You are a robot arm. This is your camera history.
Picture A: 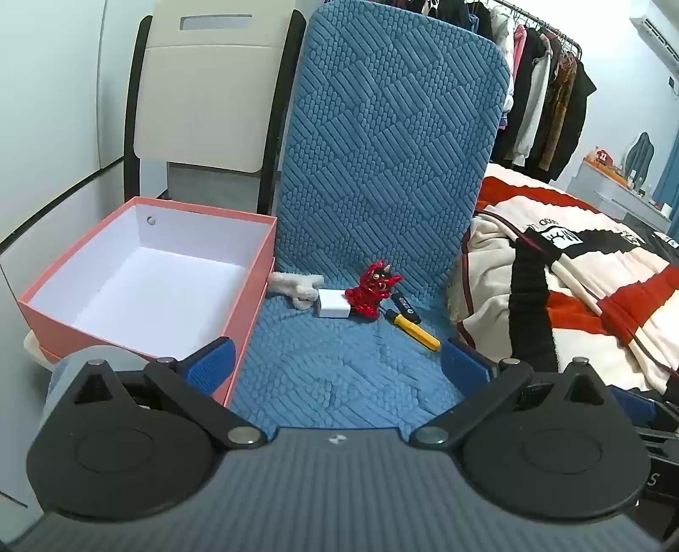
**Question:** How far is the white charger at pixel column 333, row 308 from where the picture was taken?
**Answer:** 54 cm

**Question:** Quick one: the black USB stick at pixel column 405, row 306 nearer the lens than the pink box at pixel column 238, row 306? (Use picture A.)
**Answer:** no

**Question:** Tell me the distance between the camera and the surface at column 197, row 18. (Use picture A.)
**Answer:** 42 cm

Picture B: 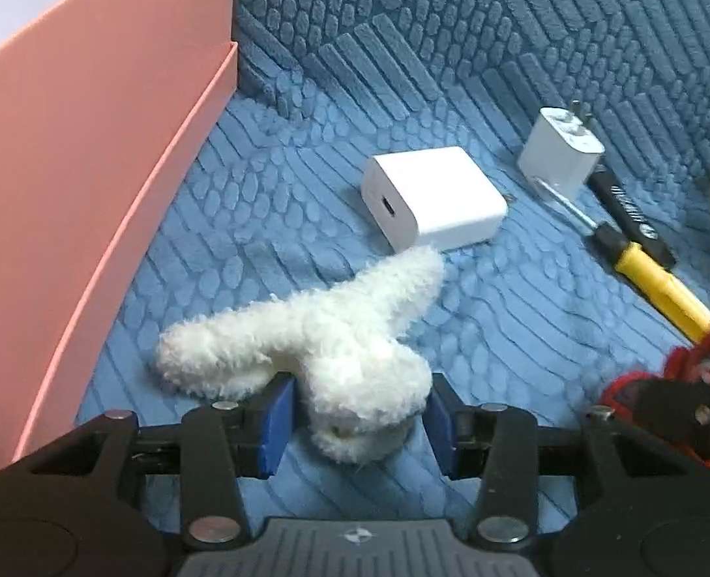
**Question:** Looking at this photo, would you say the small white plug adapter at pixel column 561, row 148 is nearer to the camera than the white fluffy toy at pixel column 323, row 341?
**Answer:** no

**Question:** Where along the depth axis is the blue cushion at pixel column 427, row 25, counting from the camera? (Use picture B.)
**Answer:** 25 cm

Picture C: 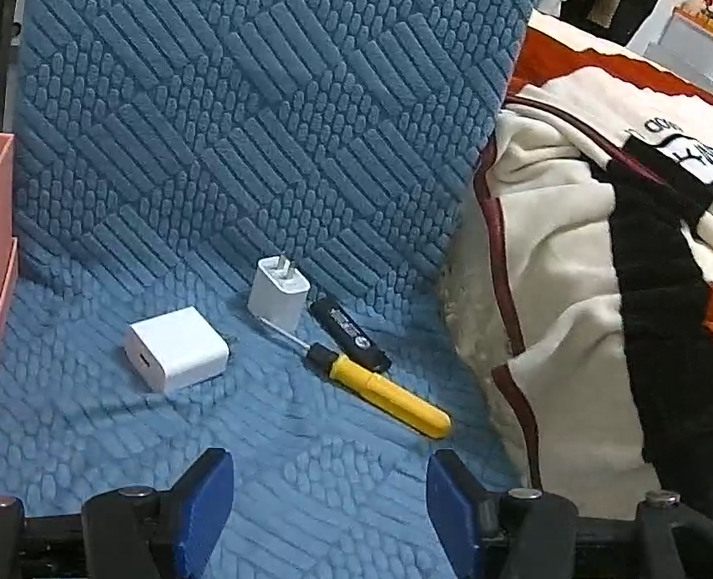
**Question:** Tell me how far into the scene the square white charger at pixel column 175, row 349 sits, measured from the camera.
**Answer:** 40 cm

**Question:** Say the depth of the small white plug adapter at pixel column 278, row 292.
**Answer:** 46 cm

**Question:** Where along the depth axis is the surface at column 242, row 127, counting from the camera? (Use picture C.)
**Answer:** 43 cm

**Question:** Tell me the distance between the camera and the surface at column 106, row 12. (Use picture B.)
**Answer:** 12 cm

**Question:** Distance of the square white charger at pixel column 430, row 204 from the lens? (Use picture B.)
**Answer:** 22 cm

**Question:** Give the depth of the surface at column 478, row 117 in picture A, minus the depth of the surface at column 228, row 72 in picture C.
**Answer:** 7 cm

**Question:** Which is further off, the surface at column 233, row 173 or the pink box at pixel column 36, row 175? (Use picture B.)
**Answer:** the surface at column 233, row 173

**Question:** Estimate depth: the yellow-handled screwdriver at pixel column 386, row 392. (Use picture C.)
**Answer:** 44 cm

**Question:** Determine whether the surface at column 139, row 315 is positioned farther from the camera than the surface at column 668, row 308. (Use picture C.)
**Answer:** yes

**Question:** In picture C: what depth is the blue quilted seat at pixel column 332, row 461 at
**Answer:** 40 cm

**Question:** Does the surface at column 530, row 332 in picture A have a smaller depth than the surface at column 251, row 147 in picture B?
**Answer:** no

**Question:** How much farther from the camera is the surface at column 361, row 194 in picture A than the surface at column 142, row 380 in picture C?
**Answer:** 15 cm

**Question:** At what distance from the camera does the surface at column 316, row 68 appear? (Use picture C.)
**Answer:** 43 cm

